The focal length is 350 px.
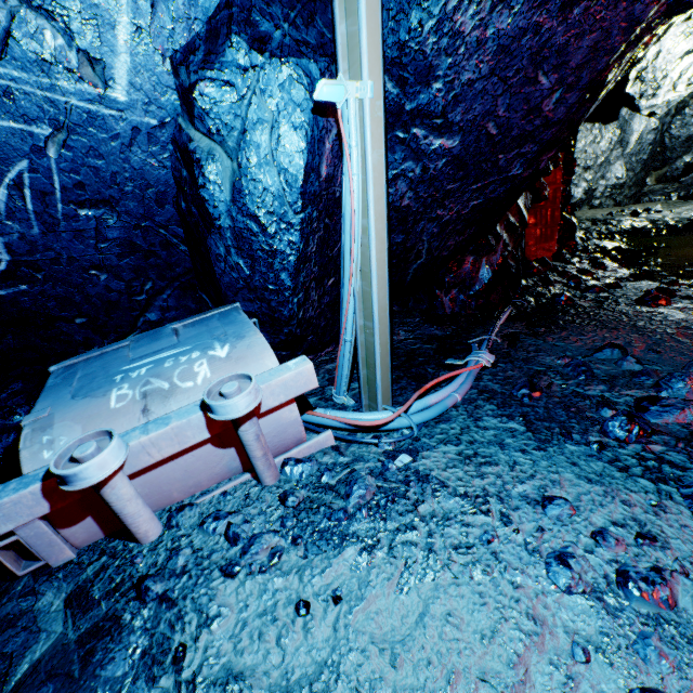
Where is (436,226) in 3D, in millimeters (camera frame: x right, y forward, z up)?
(844, 3234, 1117)

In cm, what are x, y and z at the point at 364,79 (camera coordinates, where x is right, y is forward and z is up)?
(8, 164, 127)

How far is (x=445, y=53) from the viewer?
1.90 m

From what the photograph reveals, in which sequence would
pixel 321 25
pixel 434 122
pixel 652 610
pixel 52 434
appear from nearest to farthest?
pixel 652 610, pixel 52 434, pixel 321 25, pixel 434 122

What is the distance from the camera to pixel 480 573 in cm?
138

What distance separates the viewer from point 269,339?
3029mm

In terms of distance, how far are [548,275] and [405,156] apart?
12.4 ft

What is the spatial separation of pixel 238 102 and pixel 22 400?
2.59m

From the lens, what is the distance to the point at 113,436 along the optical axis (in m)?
1.54

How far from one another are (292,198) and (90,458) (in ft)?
6.09

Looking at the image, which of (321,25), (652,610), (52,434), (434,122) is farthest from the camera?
(434,122)

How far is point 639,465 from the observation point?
177 cm

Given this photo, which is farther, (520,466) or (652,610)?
(520,466)

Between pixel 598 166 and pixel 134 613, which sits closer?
pixel 134 613

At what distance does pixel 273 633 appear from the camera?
1294mm

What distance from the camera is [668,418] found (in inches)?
80.1

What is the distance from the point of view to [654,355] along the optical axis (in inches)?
110

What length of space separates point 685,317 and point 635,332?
0.66m

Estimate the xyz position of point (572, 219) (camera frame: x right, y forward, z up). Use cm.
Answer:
(411, 630, 231)

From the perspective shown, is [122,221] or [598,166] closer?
[122,221]

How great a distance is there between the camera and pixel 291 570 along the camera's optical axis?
152 centimetres

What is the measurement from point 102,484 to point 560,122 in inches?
141

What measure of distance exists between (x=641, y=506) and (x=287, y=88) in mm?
2824
